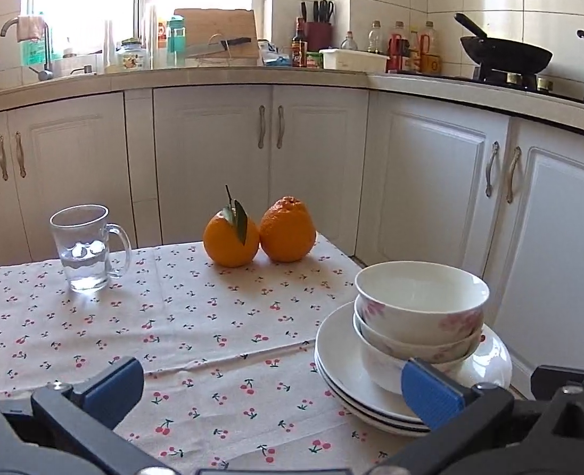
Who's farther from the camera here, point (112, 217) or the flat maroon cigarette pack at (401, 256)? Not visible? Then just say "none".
none
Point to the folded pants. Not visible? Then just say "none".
none
